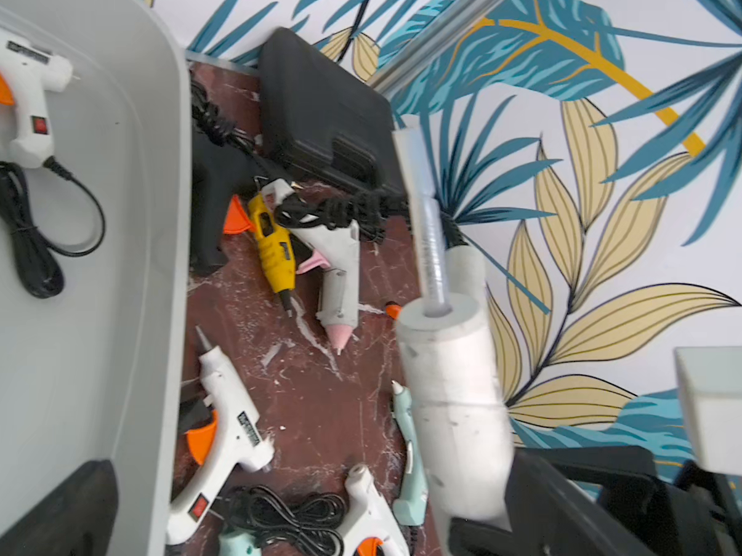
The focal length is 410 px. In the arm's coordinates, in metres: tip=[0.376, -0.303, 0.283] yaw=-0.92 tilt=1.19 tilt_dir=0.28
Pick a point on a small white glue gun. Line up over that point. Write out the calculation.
Small white glue gun: pixel (367, 528)
Spot straight below the gripper: (29, 509)
Error right in the picture ≈ 0.281 m
Error up in the picture ≈ -0.009 m
Picture right, in the arm's axes = (cos(yaw), sin(yaw)) = (cos(-0.92), sin(-0.92)) = (0.606, -0.796)
Picture up, in the arm's axes = (-sin(yaw), cos(yaw)) = (0.796, 0.606)
Move = error right × picture right + error up × picture up = 0.281 × (0.606, -0.796) + (-0.009) × (0.796, 0.606) = (0.163, -0.229) m
New position = tip + move = (0.376, -0.303) + (0.163, -0.229) = (0.539, -0.532) m
Length of the move = √(0.163² + (-0.229)²) = 0.281 m
Lined up before the move (within 0.02 m)? 0.281 ≥ 0.02, so no
